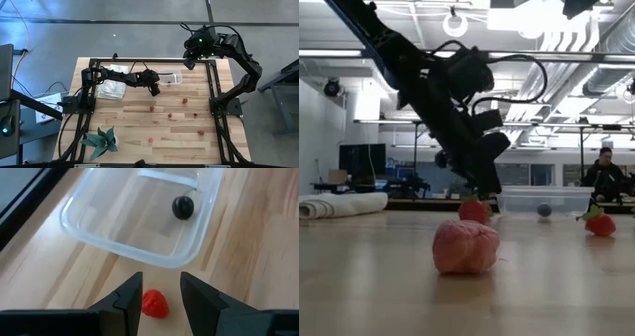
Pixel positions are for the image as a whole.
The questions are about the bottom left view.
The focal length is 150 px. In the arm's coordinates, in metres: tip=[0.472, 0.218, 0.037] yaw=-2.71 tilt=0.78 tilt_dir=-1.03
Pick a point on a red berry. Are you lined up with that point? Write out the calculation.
Red berry: at (154, 303)
Where the gripper would land if it went straight down: (166, 290)
Error right in the image ≈ -0.011 m
Error up in the image ≈ -0.014 m
Image right, in the arm's axes = (cos(yaw), sin(yaw)) = (cos(-2.71), sin(-2.71)) = (-0.908, -0.418)
Image up, in the arm's axes = (-sin(yaw), cos(yaw)) = (0.418, -0.908)
Move = error right · image right + error up · image up = -0.011 · (-0.908, -0.418) + (-0.014) · (0.418, -0.908) = (0.004, 0.017) m
Target = tip + move = (0.472, 0.218) + (0.004, 0.017) = (0.476, 0.235) m
Length of the move = √(0.004² + 0.017²) = 0.017 m
Lined up (within 0.02 m)? 0.017 < 0.02, so yes
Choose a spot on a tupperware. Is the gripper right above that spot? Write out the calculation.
Tupperware: at (136, 254)
Where the gripper would land if it went straight down: (166, 290)
Error right in the image ≈ -0.030 m
Error up in the image ≈ 0.039 m
Image right, in the arm's axes = (cos(yaw), sin(yaw)) = (cos(-2.71), sin(-2.71)) = (-0.908, -0.418)
Image up, in the arm's axes = (-sin(yaw), cos(yaw)) = (0.418, -0.908)
Move = error right · image right + error up · image up = -0.030 · (-0.908, -0.418) + 0.039 · (0.418, -0.908) = (0.044, -0.023) m
Target = tip + move = (0.472, 0.218) + (0.044, -0.023) = (0.516, 0.195) m
Length of the move = √(0.044² + (-0.023)²) = 0.050 m
Lined up (within 0.02 m)? 0.050 ≥ 0.02, so no
